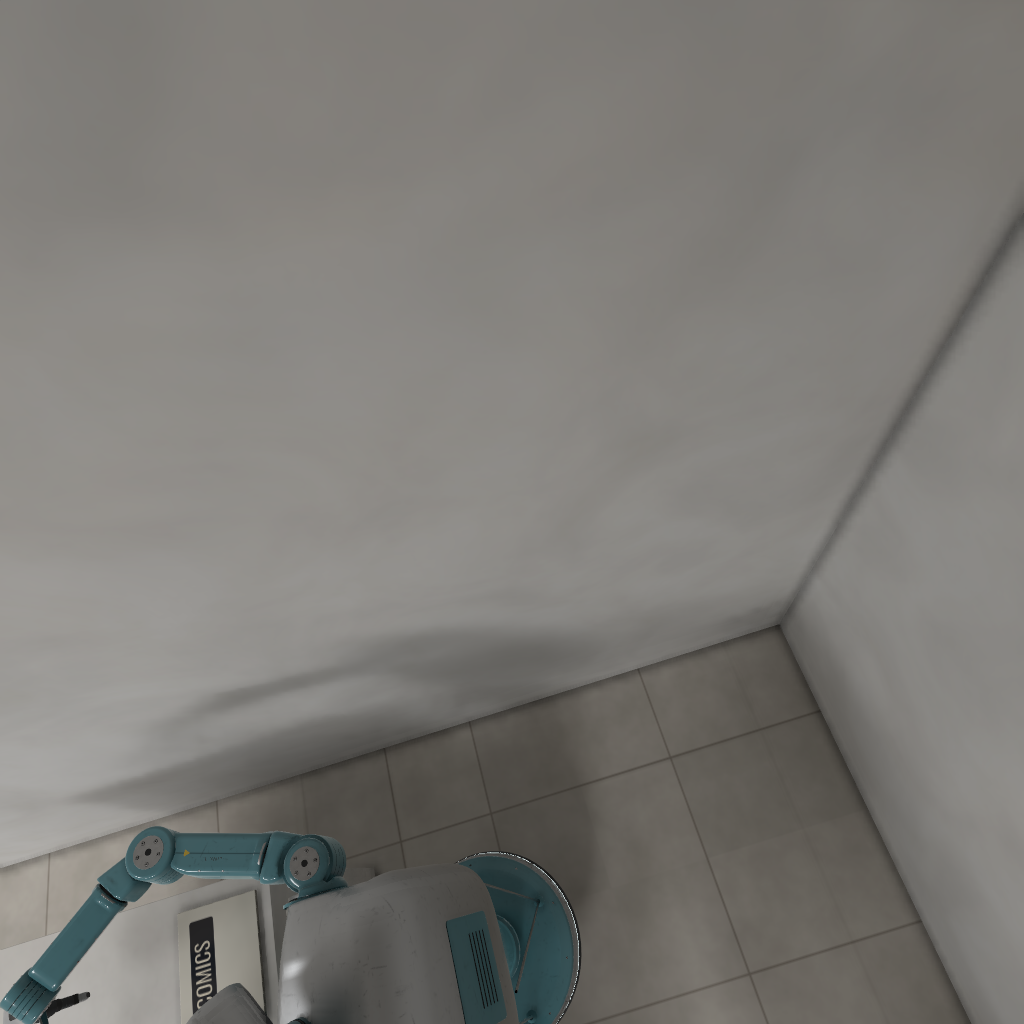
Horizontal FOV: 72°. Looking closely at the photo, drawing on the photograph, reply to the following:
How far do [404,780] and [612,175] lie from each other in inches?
82.74

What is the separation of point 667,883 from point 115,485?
1.92m

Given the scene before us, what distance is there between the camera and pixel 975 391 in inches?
42.85

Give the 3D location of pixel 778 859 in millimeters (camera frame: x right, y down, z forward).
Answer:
(784, 1023, 2079)

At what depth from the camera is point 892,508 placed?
56.52 inches

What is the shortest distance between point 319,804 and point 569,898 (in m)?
0.86

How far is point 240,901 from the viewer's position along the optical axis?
1.55 metres

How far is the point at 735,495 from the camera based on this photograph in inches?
55.20

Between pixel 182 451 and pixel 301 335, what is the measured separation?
0.24 meters

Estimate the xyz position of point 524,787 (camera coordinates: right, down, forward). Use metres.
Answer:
(0.040, 0.887, 2.274)

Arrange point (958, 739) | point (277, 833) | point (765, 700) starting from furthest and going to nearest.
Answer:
point (765, 700), point (958, 739), point (277, 833)

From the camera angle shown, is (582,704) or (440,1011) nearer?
(440,1011)

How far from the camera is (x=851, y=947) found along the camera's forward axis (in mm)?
1958

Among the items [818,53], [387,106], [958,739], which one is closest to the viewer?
[387,106]

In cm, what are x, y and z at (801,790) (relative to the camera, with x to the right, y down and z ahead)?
(88.2, 84.8, 215.1)

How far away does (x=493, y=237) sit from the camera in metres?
0.71

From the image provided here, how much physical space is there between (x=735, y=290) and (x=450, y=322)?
0.36 metres

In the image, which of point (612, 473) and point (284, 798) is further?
point (284, 798)

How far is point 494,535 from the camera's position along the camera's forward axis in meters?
1.27

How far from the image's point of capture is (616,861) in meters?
2.14

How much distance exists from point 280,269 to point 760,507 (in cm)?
112.3

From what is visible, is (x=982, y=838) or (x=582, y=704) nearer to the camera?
(x=982, y=838)

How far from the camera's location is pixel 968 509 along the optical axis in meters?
1.20
